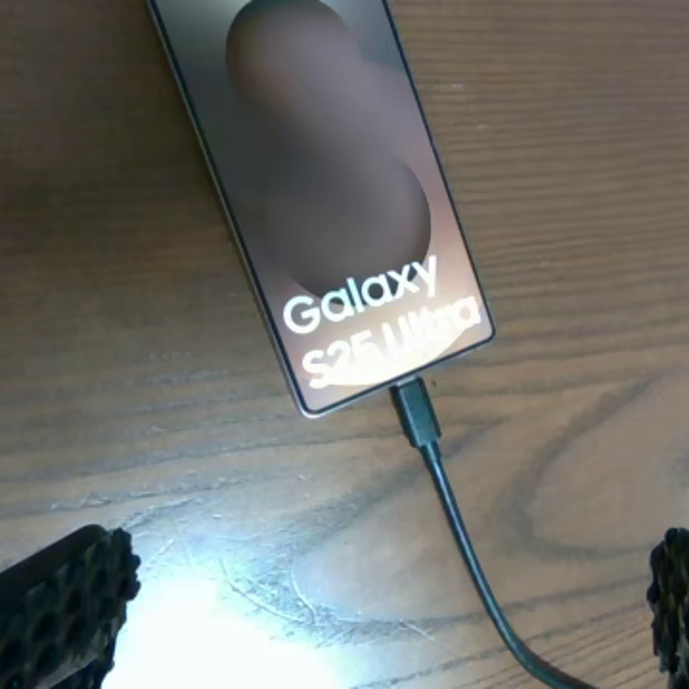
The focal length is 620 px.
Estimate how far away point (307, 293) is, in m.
0.204
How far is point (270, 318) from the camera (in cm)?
20.0
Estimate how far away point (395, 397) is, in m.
0.222
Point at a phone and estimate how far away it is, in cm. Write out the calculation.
Position in the image: (288, 66)
Edges: (226, 210), (429, 136)
Apparent span = √((429 - 226)² + (210 - 136)²) = 216 px
True span ≈ 7.6 cm
Depth = focal length · true span / apparent span = 620 · 7.6 / 216 = 21.8 cm
